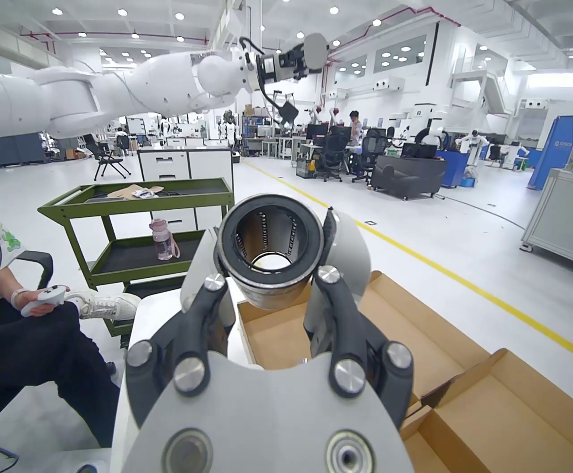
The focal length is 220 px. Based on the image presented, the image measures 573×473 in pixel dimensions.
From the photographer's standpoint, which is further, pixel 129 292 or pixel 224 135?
pixel 224 135

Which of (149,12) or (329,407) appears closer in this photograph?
(329,407)

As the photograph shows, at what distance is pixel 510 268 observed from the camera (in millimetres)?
1617

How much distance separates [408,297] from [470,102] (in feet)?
21.89

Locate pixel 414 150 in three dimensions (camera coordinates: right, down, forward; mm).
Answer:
(2017, -1135, 3137)

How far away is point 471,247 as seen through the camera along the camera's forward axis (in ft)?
6.27

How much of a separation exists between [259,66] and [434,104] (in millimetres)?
3894

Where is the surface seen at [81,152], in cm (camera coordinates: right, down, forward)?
(-480.1, -174.4, 489.0)

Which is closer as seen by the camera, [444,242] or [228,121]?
[444,242]

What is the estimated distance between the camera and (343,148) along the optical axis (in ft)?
13.90

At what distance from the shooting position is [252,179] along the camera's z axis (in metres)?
4.19

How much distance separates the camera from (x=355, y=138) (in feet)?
14.53

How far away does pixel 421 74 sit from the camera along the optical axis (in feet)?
16.51

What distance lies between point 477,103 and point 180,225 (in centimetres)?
678.1

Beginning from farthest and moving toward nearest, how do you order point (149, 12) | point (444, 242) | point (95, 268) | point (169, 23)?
point (169, 23), point (149, 12), point (444, 242), point (95, 268)

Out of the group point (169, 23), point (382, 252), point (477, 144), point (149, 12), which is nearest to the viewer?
point (382, 252)

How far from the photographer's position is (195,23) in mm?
5264

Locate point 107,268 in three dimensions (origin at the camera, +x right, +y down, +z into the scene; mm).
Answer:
(-812, 204, 969)

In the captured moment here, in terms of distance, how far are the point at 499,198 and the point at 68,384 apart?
5026 millimetres

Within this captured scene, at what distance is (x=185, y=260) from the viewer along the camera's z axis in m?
1.07

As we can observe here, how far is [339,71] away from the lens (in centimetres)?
626.9

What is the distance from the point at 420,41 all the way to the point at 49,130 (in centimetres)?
746.9

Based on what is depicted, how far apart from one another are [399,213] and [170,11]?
6.78 metres
